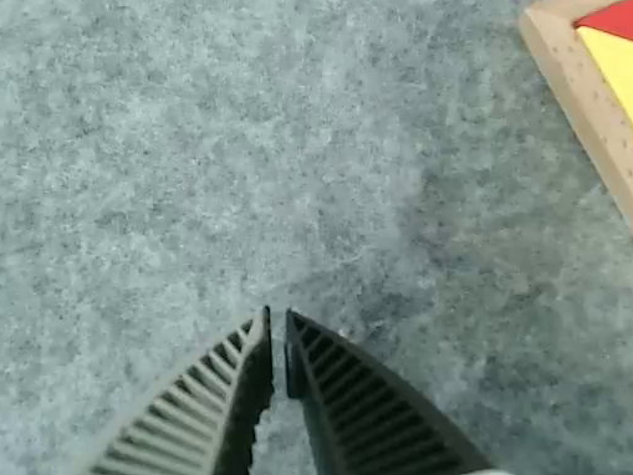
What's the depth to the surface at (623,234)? 14.4 cm.
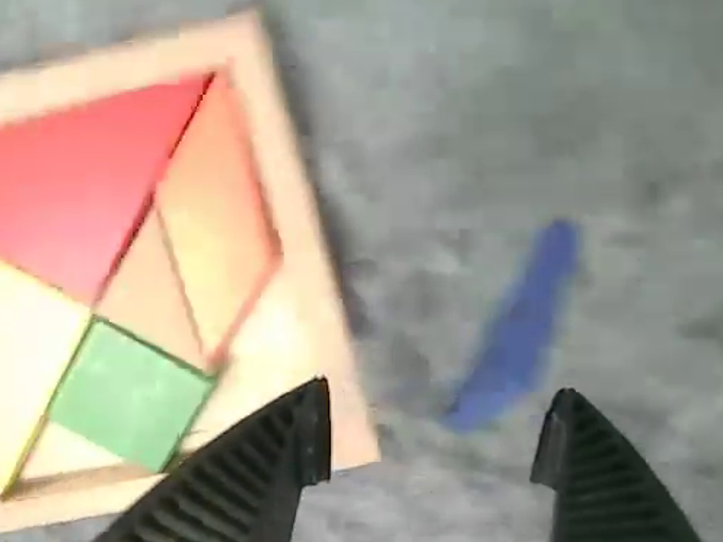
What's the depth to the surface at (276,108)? 15.4 cm.
